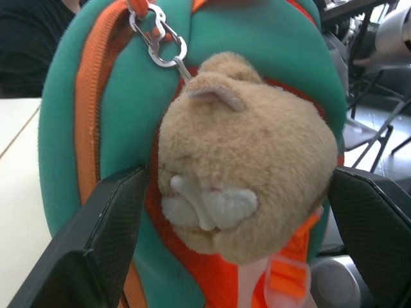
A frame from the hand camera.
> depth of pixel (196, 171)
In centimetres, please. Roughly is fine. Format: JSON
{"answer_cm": 9}
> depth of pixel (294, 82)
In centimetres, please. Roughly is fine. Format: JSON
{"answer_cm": 11}
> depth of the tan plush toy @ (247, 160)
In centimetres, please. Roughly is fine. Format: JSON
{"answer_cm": 8}
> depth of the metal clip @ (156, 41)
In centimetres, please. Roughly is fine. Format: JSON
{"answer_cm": 10}
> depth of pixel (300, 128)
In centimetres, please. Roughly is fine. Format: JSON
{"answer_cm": 8}
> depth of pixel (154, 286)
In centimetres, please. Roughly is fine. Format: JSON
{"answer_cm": 11}
